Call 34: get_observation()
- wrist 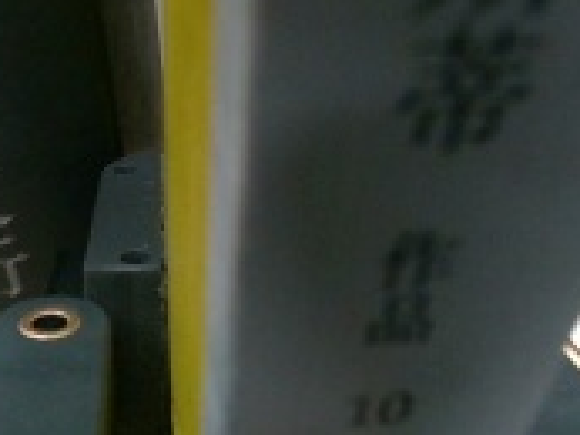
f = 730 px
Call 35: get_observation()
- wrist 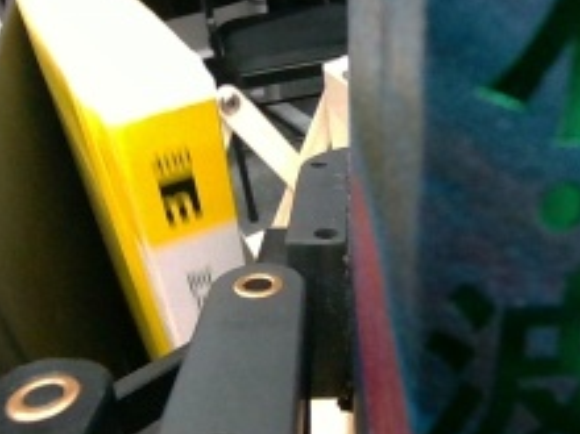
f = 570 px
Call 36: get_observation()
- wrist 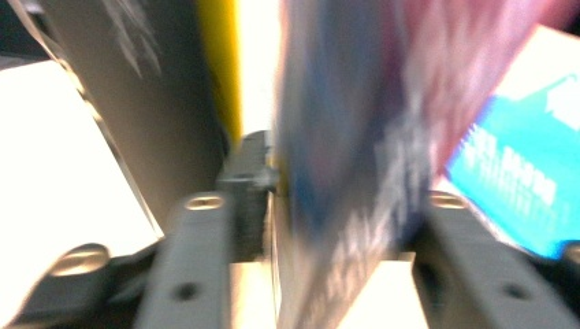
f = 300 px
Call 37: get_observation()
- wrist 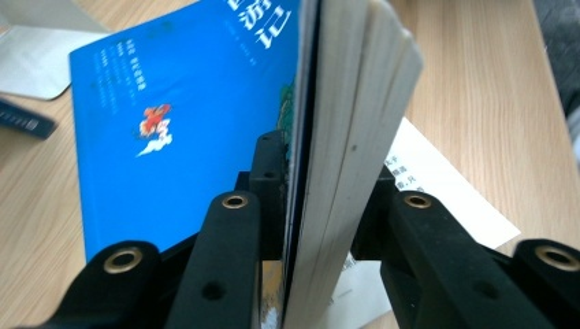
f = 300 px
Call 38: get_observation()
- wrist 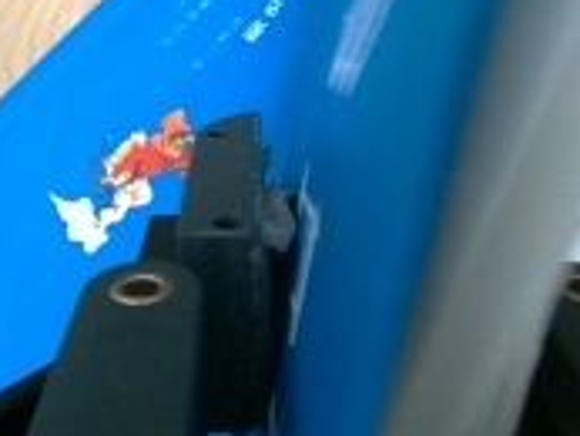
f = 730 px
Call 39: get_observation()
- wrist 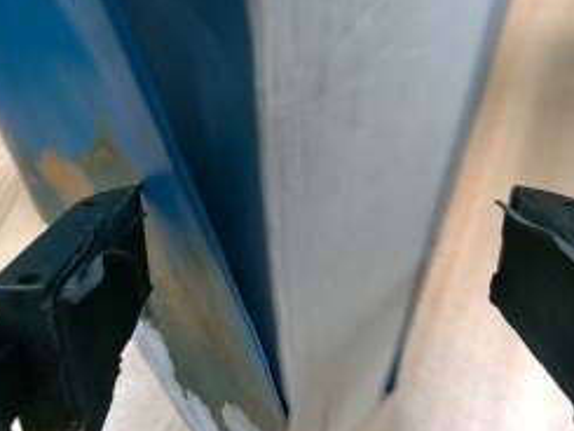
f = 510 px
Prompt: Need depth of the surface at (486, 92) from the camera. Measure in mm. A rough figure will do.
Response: In this image, the depth of the surface at (486, 92) is roughly 255 mm.

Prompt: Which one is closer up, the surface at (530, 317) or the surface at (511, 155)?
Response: Looking at the surface at (530, 317) and the surface at (511, 155), the camera sits closer to the surface at (530, 317).

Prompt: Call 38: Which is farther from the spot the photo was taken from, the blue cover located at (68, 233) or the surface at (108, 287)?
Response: Of the blue cover located at (68, 233) and the surface at (108, 287), the one farther from the camera is the blue cover located at (68, 233).

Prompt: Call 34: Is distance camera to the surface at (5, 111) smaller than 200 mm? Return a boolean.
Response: True

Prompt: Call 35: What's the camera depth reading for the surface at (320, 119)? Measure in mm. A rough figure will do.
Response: In camera coordinates, the surface at (320, 119) has a depth of 276 mm.

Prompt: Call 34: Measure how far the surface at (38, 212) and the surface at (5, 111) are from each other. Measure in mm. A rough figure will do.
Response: The segment joining the surface at (38, 212) and the surface at (5, 111) has a length of 12 mm.

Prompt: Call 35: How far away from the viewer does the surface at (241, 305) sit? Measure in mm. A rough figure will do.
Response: In camera coordinates, the surface at (241, 305) has a depth of 75 mm.

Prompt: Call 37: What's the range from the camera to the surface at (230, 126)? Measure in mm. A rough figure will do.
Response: From the lens, the surface at (230, 126) is about 166 mm away.

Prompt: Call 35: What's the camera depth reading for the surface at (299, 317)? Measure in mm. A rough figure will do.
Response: The surface at (299, 317) sits 72 mm from the camera.

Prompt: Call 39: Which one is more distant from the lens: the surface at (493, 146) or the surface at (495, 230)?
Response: Comparing how far the surface at (493, 146) and the surface at (495, 230) are from the camera, the farther is the surface at (493, 146).

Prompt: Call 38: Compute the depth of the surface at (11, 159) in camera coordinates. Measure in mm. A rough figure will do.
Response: The z-distance from the camera to the surface at (11, 159) is 197 mm.

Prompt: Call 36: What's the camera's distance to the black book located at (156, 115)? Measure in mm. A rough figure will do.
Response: The z-distance from the camera to the black book located at (156, 115) is 99 mm.

